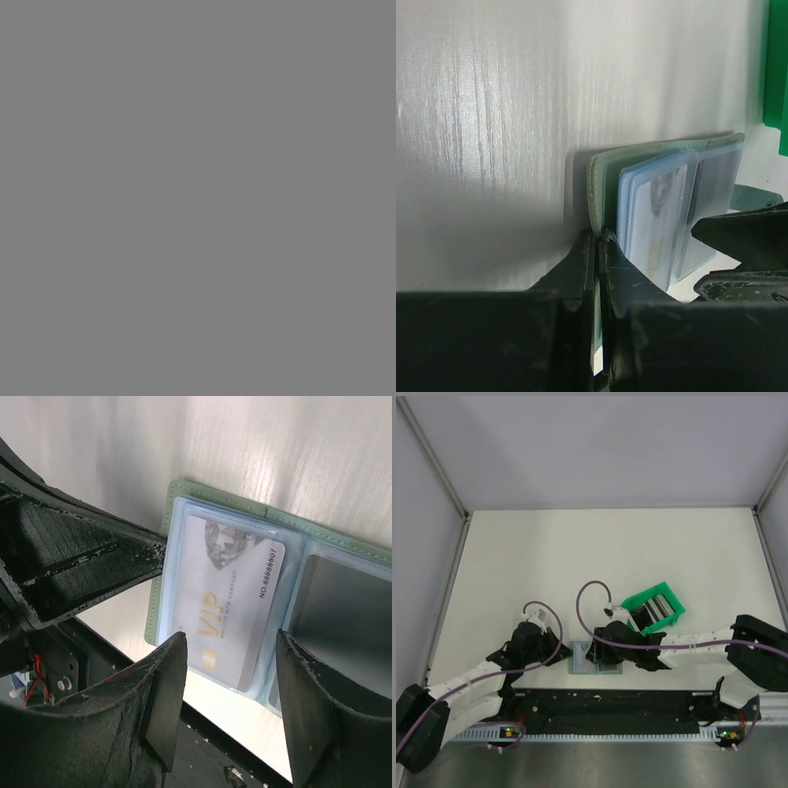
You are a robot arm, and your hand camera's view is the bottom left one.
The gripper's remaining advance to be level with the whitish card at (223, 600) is 2.6 cm.
